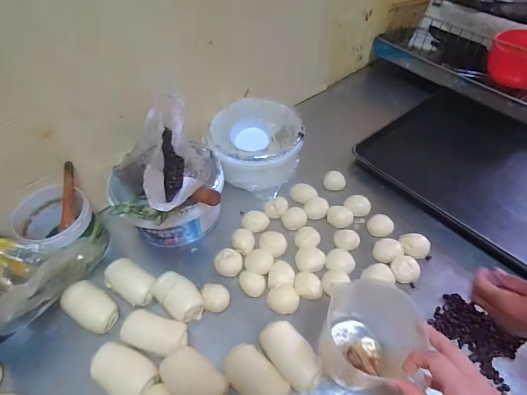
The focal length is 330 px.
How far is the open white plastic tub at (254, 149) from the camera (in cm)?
74.2
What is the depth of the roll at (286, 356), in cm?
48.7
